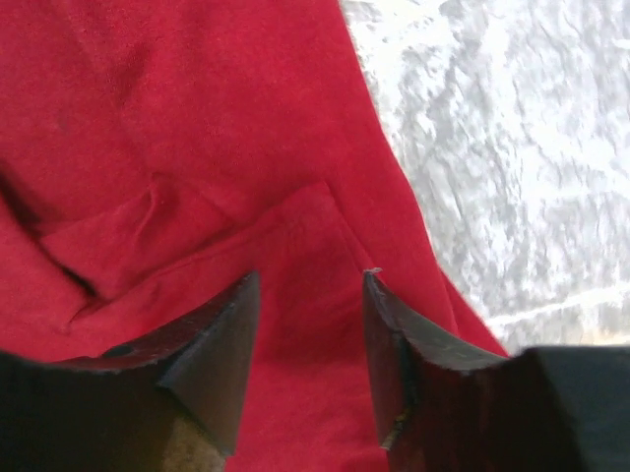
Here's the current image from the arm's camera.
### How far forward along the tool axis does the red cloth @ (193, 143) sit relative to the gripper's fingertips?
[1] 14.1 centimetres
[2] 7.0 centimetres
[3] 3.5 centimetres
[3] 3.5 centimetres

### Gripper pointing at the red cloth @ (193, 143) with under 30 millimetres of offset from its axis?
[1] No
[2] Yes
[1] No

